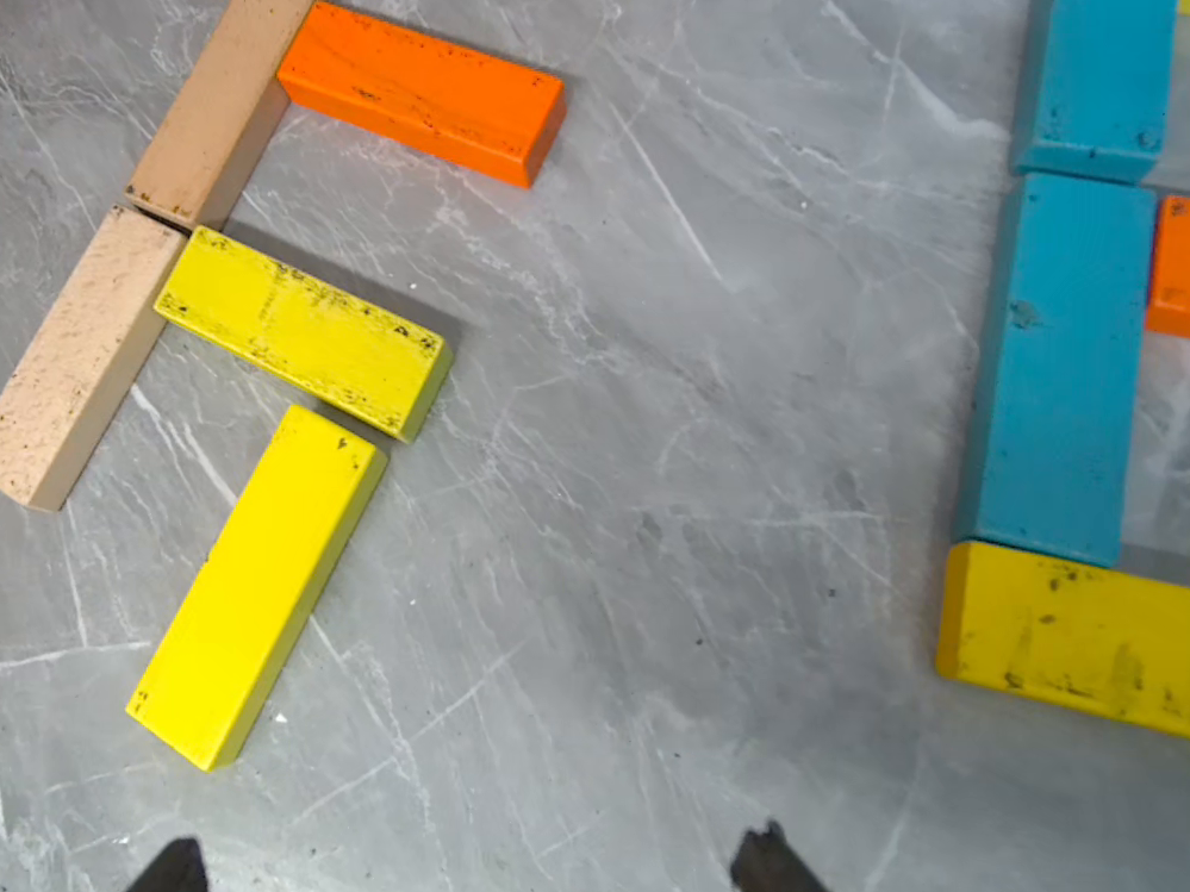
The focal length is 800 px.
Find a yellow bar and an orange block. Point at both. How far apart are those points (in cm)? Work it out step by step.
Yellow bar: pixel (210, 673), depth ≈ 21.5 cm
Orange block: pixel (456, 103), depth ≈ 24.4 cm
Difference across the image ≈ 16.7 cm
Depth difference = 24.4 - 21.5 = 2.9 cm
Distance = sqrt(difference across the image^2 + depth difference^2) = sqrt(16.7^2 + 2.9^2) = 16.9 cm
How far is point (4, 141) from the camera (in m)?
0.29
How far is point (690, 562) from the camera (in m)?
0.21
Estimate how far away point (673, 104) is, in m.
0.25
